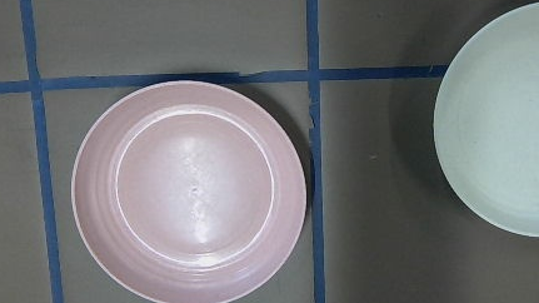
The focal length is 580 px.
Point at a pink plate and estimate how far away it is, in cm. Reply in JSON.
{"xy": [190, 183], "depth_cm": 51.6}
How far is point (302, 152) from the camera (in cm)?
51.4
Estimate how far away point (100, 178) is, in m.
0.510
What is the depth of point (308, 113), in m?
0.508
